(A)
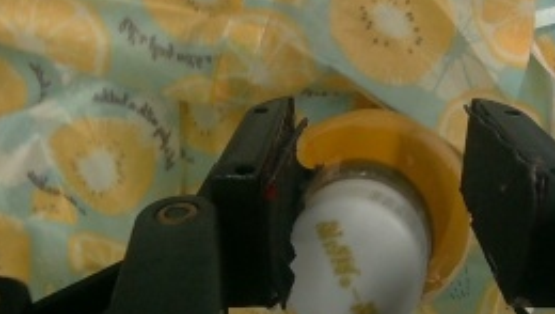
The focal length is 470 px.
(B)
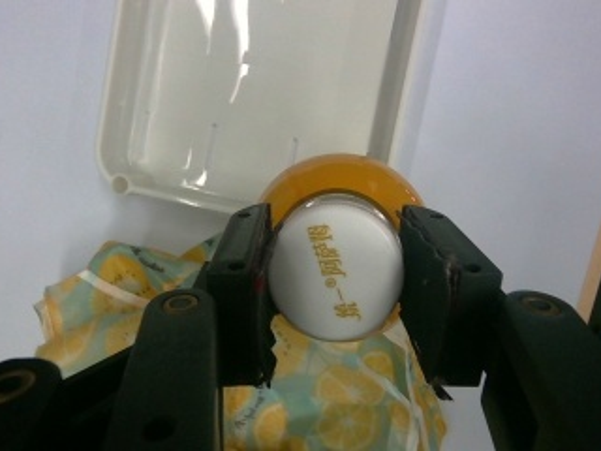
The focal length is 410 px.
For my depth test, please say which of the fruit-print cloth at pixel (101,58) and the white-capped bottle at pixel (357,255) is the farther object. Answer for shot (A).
the fruit-print cloth
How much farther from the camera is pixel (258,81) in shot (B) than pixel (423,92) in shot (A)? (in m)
0.130 m
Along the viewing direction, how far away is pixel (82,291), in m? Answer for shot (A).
0.072 m
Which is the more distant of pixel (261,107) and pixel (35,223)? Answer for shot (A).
pixel (35,223)
